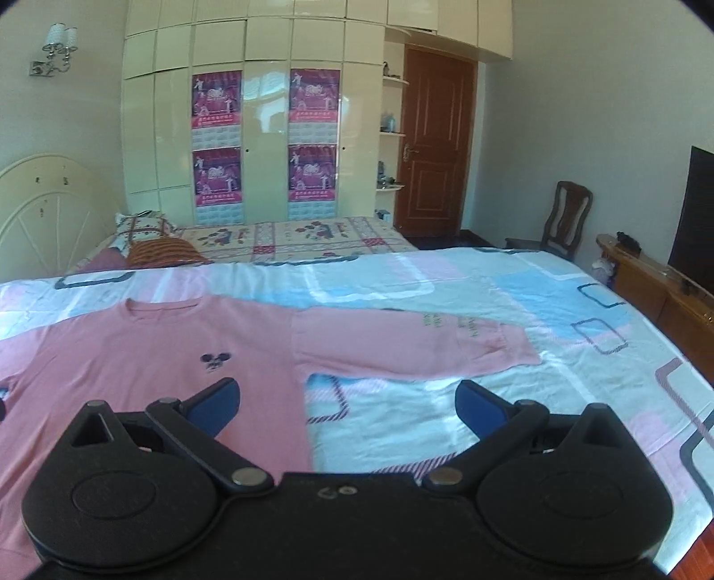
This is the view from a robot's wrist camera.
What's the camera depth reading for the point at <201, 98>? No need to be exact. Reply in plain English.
The depth is 2.0 m.

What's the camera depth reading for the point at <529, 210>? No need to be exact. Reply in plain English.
The depth is 2.7 m.

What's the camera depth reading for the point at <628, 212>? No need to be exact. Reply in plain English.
The depth is 1.7 m.

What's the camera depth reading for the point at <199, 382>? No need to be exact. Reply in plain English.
The depth is 0.4 m.

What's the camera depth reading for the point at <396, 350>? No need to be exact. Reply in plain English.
The depth is 0.5 m.

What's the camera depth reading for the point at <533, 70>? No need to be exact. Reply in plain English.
The depth is 2.2 m.

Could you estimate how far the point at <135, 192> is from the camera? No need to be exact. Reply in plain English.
About 2.2 m.

